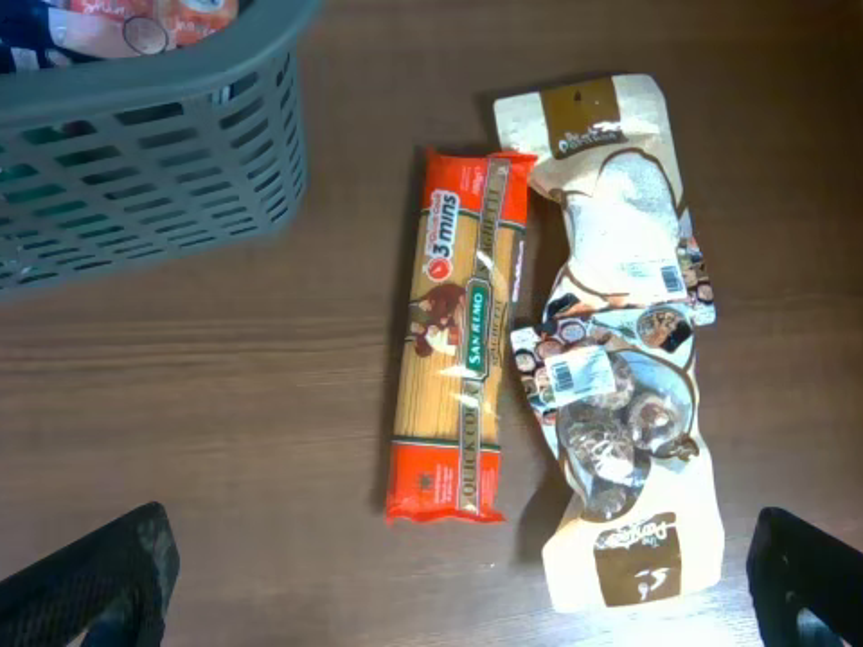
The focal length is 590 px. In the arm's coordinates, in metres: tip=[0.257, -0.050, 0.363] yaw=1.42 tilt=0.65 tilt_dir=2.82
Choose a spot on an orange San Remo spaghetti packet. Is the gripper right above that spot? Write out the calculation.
Orange San Remo spaghetti packet: at (471, 232)
Spot straight below the gripper: (405, 467)
Offset right in the picture: about 0.047 m
Offset up in the picture: about 0.182 m
Picture right, in the arm's axes = (cos(yaw), sin(yaw)) = (cos(1.42), sin(1.42)) = (0.150, 0.989)
Picture up, in the arm's axes = (-sin(yaw), cos(yaw)) = (-0.989, 0.150)
Move = offset right * picture right + offset up * picture up = 0.047 * (0.150, 0.989) + 0.182 * (-0.989, 0.150) = (-0.173, 0.074) m
Target = tip + move = (0.257, -0.050) + (-0.173, 0.074) = (0.084, 0.024) m
Length of the move = sqrt((-0.173)^2 + 0.074^2) = 0.188 m
Lined up (within 0.02 m)? 0.188 >= 0.02, so no
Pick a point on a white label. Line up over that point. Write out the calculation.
White label: at (579, 369)
Spot straight below the gripper: (405, 467)
Offset right in the picture: about 0.136 m
Offset up in the picture: about 0.077 m
Picture right, in the arm's axes = (cos(yaw), sin(yaw)) = (cos(1.42), sin(1.42)) = (0.150, 0.989)
Picture up, in the arm's axes = (-sin(yaw), cos(yaw)) = (-0.989, 0.150)
Move = offset right * picture right + offset up * picture up = 0.136 * (0.150, 0.989) + 0.077 * (-0.989, 0.150) = (-0.056, 0.146) m
Target = tip + move = (0.257, -0.050) + (-0.056, 0.146) = (0.201, 0.096) m
Length of the move = sqrt((-0.056)^2 + 0.146^2) = 0.156 m
Lined up before moving (within 0.02 m)? 0.156 >= 0.02, so no
